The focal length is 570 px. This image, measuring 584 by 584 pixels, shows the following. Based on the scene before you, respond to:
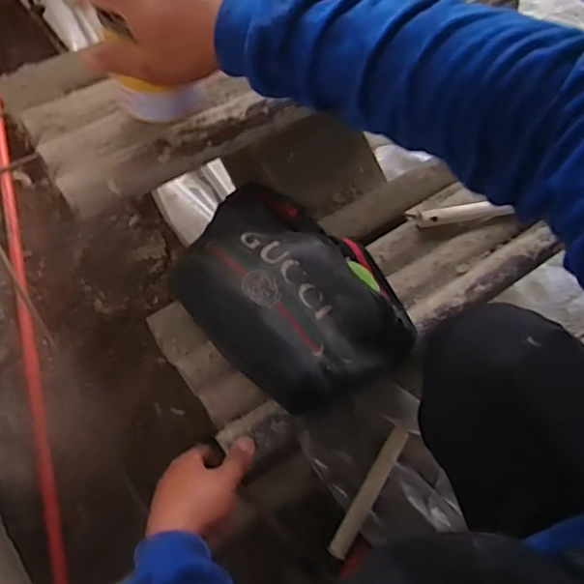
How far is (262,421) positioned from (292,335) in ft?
0.338

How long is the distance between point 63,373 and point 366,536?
538 millimetres

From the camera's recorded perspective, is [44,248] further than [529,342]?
Yes

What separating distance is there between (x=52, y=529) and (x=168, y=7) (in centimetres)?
72.3

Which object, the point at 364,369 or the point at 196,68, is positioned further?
the point at 364,369

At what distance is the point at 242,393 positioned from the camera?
62.7cm

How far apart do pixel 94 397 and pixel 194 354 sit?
0.371 m

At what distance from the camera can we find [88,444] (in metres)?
0.897

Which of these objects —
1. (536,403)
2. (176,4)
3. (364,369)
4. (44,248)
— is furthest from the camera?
(44,248)

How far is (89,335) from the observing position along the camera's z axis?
95.5 centimetres

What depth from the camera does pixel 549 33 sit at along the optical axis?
328 millimetres

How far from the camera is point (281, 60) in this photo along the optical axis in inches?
15.72

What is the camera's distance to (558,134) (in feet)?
1.036

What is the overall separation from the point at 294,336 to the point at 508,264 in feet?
0.980

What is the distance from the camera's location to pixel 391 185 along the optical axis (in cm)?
74.2

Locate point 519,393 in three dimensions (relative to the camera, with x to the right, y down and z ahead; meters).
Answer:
(0.208, 0.092, 0.523)

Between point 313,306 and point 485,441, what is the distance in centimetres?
21.4

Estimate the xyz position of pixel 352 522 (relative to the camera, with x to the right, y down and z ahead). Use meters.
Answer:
(0.084, 0.319, 0.793)

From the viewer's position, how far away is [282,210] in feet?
2.350

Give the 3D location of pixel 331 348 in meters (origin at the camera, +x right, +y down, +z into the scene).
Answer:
(0.040, 0.058, 0.587)

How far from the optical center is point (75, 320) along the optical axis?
3.175 feet

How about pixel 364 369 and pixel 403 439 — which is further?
pixel 403 439

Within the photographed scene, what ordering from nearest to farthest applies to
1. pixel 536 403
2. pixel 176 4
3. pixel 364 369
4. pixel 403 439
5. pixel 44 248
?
pixel 176 4
pixel 536 403
pixel 364 369
pixel 403 439
pixel 44 248
